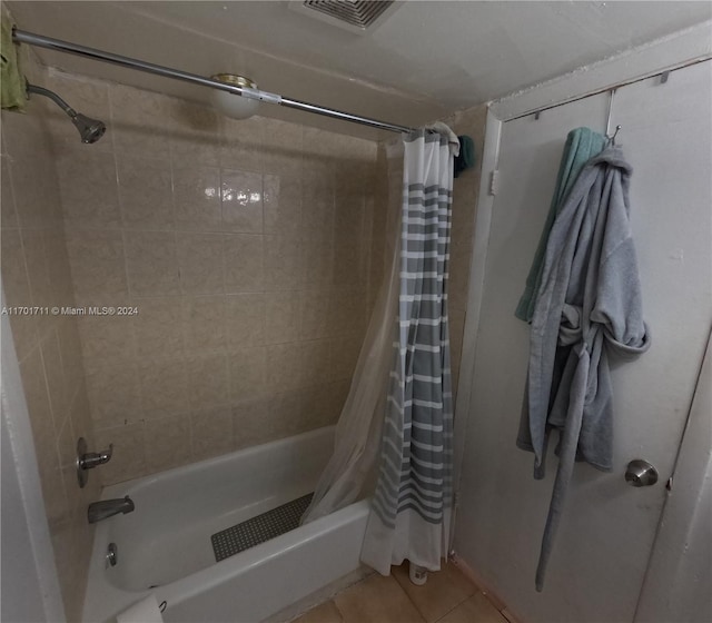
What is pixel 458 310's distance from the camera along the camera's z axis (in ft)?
4.50

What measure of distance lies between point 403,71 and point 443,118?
0.42 m

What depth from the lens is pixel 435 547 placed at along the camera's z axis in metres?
1.33

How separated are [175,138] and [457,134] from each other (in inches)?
45.4

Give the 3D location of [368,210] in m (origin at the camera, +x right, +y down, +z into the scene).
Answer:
(0.07, -0.57, 1.81)

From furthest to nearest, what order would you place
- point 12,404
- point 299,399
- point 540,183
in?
point 299,399 > point 540,183 > point 12,404

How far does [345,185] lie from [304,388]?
1.15m

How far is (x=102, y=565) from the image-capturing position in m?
1.08

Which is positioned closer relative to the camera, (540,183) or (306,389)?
(540,183)

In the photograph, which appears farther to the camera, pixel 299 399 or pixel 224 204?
pixel 299 399

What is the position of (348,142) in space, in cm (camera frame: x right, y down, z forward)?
(-4, -89, 170)

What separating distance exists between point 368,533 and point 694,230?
1.46 metres

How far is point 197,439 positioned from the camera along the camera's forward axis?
1.59m

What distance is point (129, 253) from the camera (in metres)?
1.29

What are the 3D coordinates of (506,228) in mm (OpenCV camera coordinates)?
(554, -305, 1183)

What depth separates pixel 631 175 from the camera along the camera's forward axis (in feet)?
2.86

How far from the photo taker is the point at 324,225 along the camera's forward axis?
171 cm

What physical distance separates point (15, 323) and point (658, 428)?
155 cm

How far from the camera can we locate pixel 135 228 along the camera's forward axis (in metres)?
1.29

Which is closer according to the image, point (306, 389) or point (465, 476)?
point (465, 476)

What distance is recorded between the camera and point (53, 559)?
75 cm

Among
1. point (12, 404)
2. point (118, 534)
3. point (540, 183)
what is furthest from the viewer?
point (118, 534)

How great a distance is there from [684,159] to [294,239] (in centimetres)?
140
